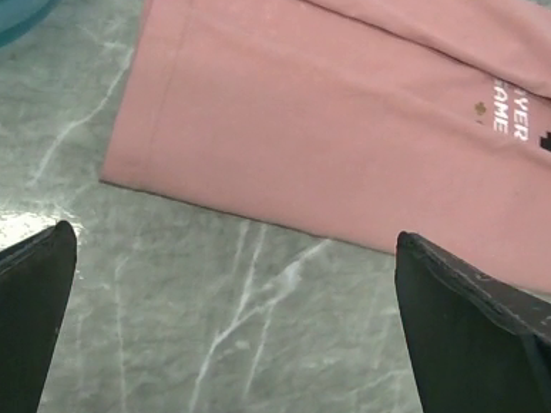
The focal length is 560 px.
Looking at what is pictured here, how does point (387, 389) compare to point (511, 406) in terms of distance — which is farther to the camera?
point (387, 389)

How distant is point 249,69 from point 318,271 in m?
0.145

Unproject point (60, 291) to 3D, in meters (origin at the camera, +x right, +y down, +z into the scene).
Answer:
(-0.054, 0.021, 0.140)

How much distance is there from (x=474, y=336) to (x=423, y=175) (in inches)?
13.03

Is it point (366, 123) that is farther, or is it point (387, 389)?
point (366, 123)

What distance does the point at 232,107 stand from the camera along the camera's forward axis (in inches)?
14.58

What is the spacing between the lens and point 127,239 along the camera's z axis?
1.097 ft

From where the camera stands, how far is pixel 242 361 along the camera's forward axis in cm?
34.8

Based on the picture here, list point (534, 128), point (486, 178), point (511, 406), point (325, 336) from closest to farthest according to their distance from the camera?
point (511, 406)
point (325, 336)
point (486, 178)
point (534, 128)

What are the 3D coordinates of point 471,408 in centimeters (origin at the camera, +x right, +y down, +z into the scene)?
(3.4, 3.5, 10.0)

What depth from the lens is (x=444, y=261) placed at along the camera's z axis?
0.398 ft

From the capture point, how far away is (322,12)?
411 mm

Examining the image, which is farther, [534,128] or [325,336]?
[534,128]

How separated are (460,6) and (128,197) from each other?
314 millimetres

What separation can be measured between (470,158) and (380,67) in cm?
10.0

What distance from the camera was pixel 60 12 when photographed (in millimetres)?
341

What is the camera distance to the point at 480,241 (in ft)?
1.394

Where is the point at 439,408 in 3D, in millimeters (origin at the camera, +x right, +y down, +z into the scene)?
(34, 41, 118)

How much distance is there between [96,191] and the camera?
1.089 feet

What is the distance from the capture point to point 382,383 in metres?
0.380

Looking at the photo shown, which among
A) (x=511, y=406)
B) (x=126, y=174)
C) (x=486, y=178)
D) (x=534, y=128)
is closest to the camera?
(x=511, y=406)

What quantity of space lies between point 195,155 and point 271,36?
10.7 cm

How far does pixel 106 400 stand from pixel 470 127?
12.87 inches
